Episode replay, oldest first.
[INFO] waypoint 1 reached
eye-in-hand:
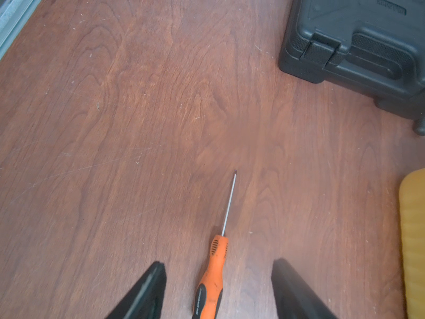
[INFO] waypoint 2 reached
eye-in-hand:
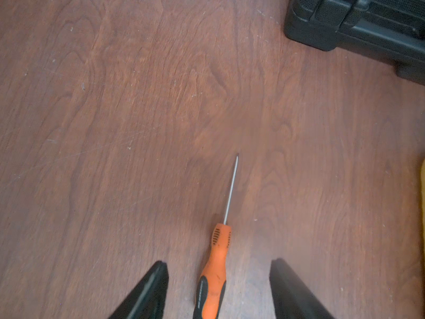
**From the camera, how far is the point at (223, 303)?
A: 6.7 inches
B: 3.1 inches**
A

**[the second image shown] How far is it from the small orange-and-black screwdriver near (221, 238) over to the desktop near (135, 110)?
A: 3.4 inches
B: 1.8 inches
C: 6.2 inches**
C

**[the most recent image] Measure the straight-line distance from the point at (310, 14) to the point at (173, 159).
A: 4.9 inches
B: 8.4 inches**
B

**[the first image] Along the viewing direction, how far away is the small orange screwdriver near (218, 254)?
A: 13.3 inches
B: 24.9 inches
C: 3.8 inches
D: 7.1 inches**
D

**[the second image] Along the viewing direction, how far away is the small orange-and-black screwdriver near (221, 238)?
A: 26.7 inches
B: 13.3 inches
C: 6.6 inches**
C

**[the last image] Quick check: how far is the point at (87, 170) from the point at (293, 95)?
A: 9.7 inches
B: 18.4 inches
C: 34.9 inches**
A

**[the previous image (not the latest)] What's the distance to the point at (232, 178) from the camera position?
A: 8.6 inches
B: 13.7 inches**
A

